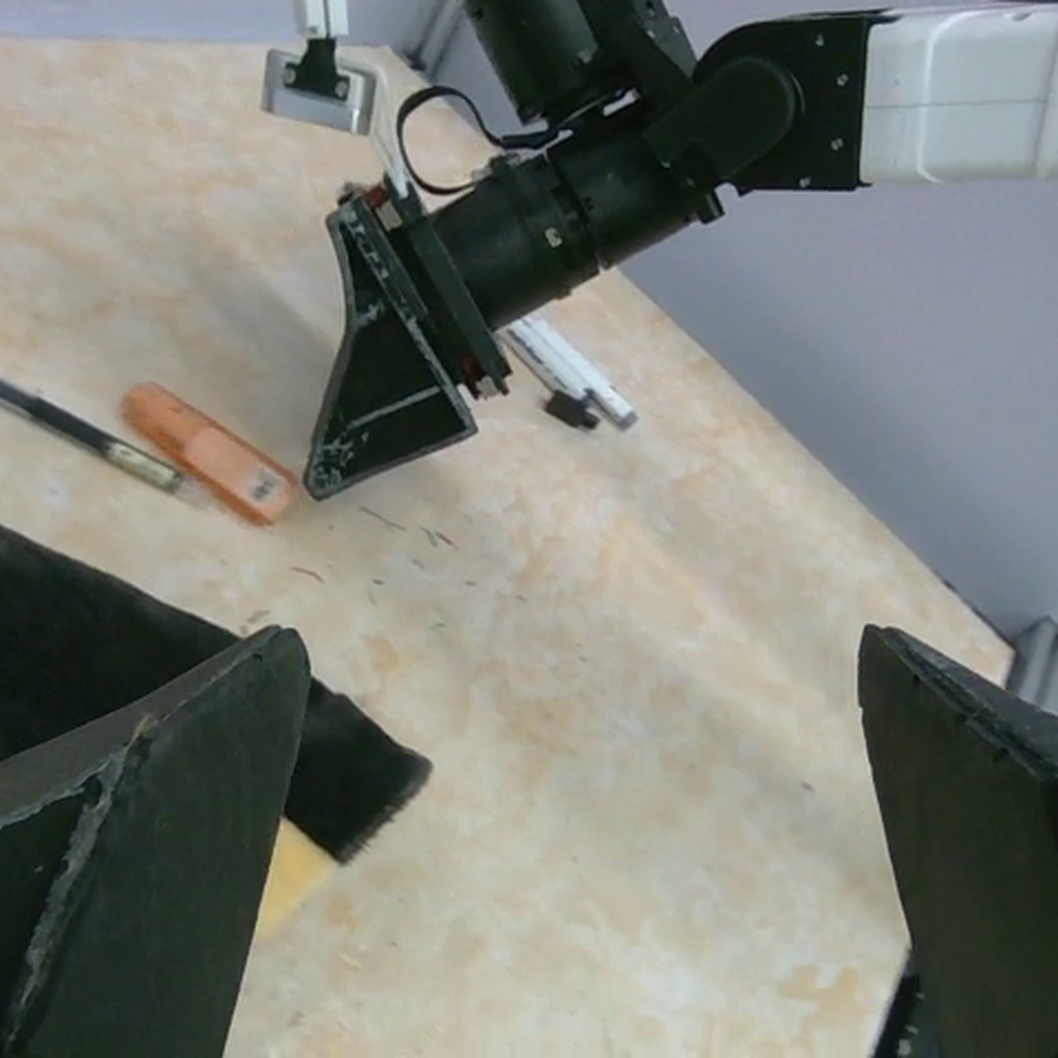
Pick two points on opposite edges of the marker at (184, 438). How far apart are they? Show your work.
True span: about 8.5 cm
Edges: (124, 397), (285, 508)
Apparent span = sqrt((285 - 124)^2 + (508 - 397)^2) = 196 px
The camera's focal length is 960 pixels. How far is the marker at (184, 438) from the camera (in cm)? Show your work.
Depth = focal length * true span / apparent span = 960 * 8.5 / 196 = 41.6 cm
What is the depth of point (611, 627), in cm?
50.3
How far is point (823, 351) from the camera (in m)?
0.788
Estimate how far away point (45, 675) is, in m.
0.183
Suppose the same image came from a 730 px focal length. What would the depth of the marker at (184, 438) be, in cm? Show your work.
Depth = focal length * true span / apparent span = 730 * 8.5 / 196 = 31.7 cm
